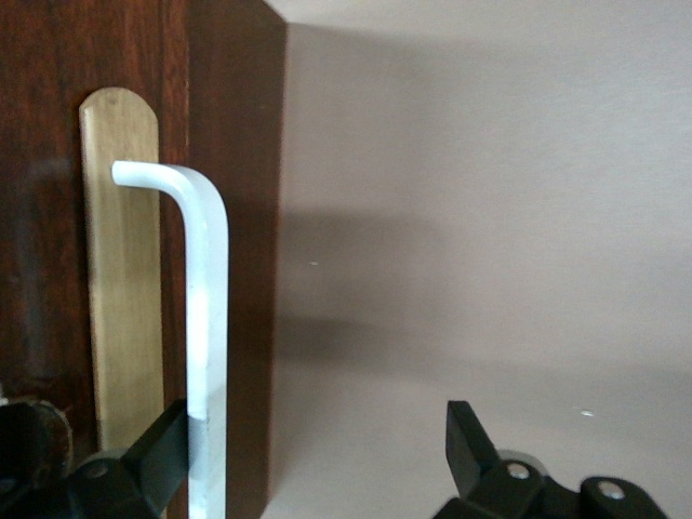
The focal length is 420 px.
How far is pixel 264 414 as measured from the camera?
0.974 ft

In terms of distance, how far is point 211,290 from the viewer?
12.6 centimetres

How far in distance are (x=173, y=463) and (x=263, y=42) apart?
20.6cm

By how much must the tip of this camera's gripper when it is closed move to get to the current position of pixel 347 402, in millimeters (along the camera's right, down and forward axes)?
(9, 36, 132)

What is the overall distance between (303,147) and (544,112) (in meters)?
0.141

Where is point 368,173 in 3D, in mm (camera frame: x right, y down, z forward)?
(12, -56, 259)

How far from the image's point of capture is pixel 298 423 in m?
0.309

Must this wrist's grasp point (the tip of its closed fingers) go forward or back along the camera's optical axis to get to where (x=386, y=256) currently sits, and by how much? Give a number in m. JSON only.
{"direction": "forward", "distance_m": 0.102}

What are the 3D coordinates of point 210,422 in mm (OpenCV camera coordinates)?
(-45, 51, 134)

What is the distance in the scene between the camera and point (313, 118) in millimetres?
262

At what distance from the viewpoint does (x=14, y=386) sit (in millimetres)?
115

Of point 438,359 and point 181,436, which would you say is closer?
point 181,436

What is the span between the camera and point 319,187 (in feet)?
0.887

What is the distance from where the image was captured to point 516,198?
0.772 ft

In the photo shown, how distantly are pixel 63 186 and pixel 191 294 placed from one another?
4.8 cm

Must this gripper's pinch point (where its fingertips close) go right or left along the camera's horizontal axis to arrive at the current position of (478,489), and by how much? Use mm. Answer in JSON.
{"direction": "right", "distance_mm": 41}

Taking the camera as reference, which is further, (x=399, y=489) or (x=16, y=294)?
(x=399, y=489)

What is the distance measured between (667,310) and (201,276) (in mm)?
237

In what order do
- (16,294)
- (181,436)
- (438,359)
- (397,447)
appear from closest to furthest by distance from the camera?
(16,294)
(181,436)
(438,359)
(397,447)

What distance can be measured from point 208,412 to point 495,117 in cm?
20.5

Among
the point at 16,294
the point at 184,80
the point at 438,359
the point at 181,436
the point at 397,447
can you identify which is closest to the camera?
the point at 16,294

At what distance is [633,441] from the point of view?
24.1 cm

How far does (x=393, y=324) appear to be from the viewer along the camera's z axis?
27.4 cm

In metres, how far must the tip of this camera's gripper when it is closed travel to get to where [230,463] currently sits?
0.107

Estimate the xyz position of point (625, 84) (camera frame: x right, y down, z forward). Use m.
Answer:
(0.139, -0.090, 0.209)

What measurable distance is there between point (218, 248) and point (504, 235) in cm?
17.2

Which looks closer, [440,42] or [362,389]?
[440,42]
